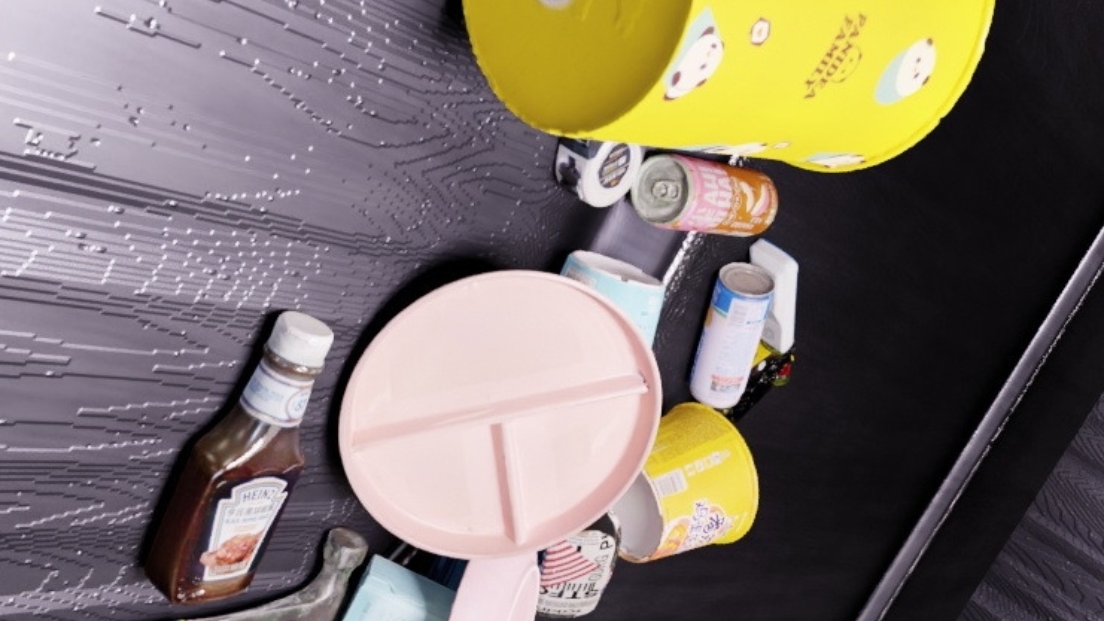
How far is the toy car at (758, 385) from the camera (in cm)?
136.9
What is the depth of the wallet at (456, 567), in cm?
117.3
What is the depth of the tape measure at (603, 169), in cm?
98.0
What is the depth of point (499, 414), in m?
0.95
